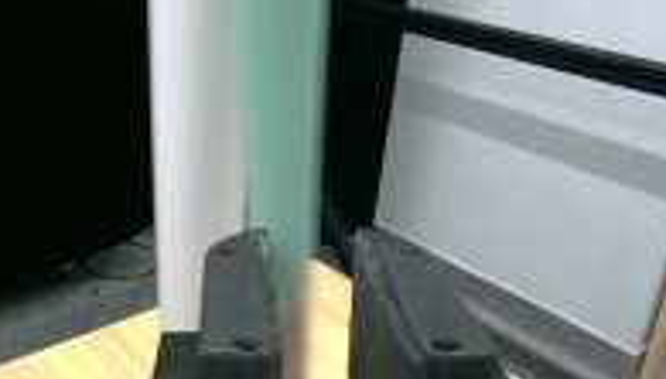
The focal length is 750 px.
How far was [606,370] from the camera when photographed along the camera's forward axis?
1.555 metres

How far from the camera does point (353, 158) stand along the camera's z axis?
4.983ft

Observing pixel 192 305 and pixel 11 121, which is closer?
pixel 192 305

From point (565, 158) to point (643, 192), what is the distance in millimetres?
159

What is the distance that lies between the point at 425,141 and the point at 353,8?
514 millimetres

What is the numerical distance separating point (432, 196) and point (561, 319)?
1.301ft

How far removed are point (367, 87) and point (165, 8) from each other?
130.6 centimetres

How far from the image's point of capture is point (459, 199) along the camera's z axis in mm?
1718

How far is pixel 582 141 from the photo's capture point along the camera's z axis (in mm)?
1484

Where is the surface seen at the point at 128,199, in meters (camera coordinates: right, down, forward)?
(-0.474, 0.024, 1.675)

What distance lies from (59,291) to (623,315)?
120.3cm

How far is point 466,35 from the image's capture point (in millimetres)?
1225

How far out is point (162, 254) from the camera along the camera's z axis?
0.499 ft

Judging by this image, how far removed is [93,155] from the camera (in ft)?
5.147

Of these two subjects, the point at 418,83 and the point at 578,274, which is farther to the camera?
the point at 418,83

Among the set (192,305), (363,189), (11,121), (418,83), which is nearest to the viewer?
(192,305)

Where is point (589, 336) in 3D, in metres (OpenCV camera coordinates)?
(0.519, 0.304, 1.568)

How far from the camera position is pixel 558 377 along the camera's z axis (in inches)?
60.50

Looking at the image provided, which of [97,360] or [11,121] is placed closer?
[97,360]

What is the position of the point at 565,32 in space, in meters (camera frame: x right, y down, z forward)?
(0.428, -0.291, 1.470)

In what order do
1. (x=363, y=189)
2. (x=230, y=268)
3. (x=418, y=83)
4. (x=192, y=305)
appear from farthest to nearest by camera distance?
(x=418, y=83) → (x=363, y=189) → (x=192, y=305) → (x=230, y=268)

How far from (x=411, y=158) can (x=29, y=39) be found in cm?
89.0

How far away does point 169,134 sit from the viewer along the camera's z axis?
14.0 cm
